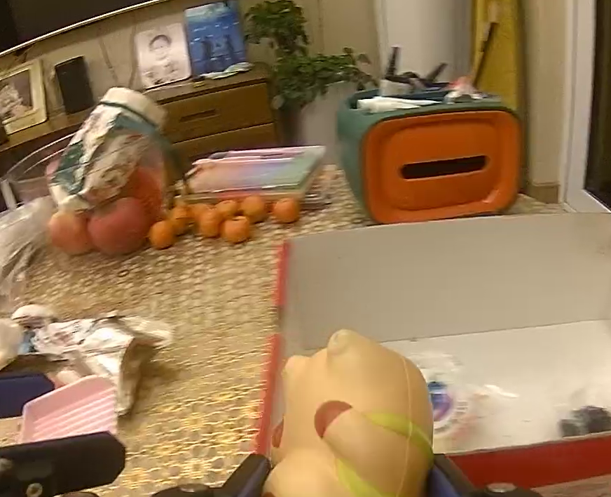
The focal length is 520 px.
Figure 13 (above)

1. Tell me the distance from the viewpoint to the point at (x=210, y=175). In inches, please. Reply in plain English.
The depth is 28.7 in.
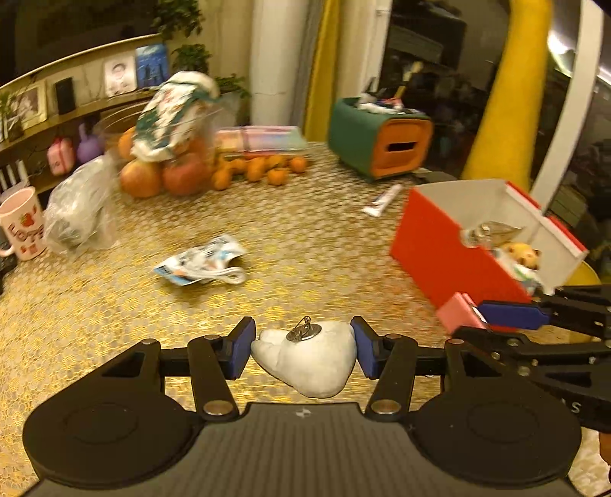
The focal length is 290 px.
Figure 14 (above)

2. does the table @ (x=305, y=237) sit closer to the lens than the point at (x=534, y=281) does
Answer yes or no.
No
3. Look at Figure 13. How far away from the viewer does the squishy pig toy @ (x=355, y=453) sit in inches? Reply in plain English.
Around 4.4 in.
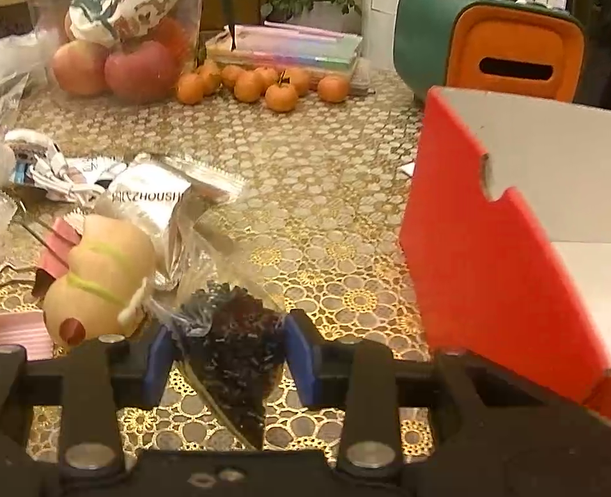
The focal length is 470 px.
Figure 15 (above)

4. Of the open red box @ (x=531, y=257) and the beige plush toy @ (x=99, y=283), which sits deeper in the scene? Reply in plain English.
Probably the beige plush toy.
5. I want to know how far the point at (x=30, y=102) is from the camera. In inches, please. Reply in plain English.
Depth: 19.5 in.
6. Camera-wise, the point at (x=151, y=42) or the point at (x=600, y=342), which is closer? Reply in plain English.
the point at (x=600, y=342)
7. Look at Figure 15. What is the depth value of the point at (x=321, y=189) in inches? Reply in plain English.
Roughly 14.9 in.
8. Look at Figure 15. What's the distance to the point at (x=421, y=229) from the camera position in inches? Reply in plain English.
Maybe 10.9 in.
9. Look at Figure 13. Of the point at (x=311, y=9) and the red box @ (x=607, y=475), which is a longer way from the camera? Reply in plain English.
The farther one is the point at (x=311, y=9).
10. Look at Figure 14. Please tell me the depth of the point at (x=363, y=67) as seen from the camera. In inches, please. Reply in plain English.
The camera is 53.2 in from the point at (x=363, y=67).
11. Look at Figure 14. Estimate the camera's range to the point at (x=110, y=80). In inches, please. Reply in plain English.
It's about 46.9 in away.
